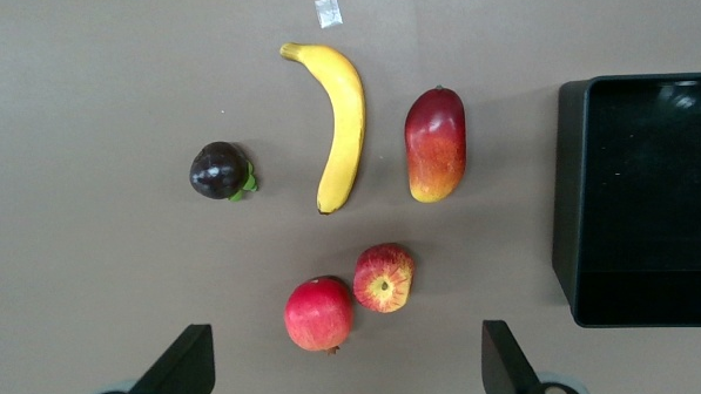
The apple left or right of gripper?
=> Right.
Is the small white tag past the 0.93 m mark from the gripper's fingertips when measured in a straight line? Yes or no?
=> No.
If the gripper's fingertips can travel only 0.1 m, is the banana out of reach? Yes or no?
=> Yes.
